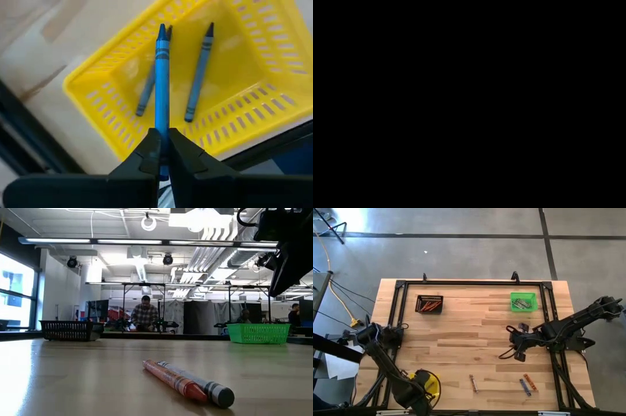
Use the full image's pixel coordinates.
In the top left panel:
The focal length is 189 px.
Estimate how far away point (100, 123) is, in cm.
15.5
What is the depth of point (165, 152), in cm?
9.2
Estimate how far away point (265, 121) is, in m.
0.133
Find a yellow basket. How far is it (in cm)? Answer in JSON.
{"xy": [94, 98], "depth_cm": 16.3}
